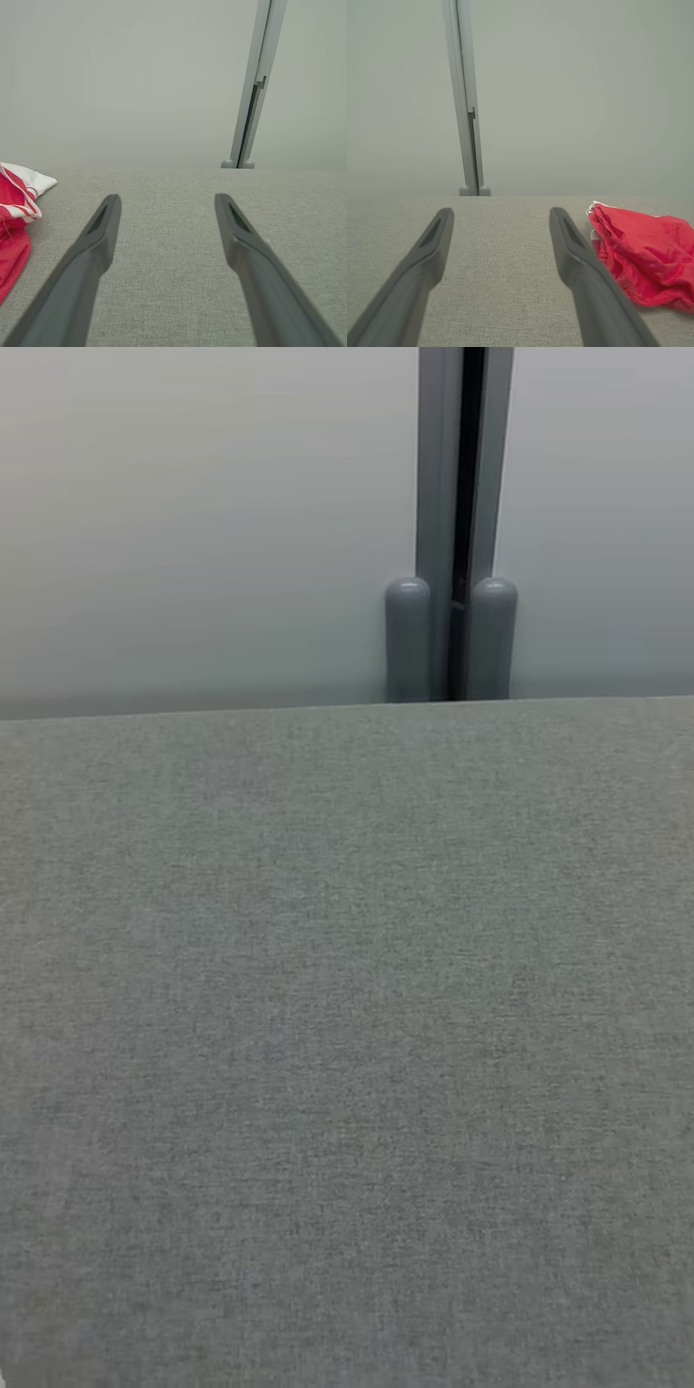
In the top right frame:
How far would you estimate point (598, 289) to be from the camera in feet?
0.223

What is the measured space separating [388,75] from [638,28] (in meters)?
0.694

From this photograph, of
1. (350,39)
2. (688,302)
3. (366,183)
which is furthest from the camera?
(366,183)

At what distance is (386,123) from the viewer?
2.446ft

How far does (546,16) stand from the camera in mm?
641

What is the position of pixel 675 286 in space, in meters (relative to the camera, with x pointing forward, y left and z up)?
(0.256, -0.165, -0.120)

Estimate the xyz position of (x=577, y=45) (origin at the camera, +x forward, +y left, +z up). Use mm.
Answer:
(669, -148, 335)

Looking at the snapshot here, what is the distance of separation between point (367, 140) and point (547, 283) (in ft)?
2.540

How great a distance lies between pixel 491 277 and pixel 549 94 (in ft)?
1.874

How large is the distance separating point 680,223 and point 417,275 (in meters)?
0.371

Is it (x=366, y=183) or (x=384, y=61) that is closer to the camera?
(x=384, y=61)

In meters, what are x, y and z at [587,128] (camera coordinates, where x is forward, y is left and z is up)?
(0.756, -0.201, 0.135)

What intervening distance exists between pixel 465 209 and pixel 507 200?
89 mm

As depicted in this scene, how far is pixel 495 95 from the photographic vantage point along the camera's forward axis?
28.23 inches

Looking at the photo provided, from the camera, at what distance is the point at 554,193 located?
84.8 centimetres

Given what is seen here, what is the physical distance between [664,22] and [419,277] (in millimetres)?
811

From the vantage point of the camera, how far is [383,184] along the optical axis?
833 millimetres

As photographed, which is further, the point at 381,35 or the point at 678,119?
the point at 678,119

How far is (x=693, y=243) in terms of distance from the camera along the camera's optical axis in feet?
1.046

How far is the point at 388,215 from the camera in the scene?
0.421 m

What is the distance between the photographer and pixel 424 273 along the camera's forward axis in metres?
0.070

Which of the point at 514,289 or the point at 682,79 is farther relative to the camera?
the point at 682,79

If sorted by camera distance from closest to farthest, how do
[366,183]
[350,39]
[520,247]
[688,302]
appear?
[688,302] → [520,247] → [350,39] → [366,183]
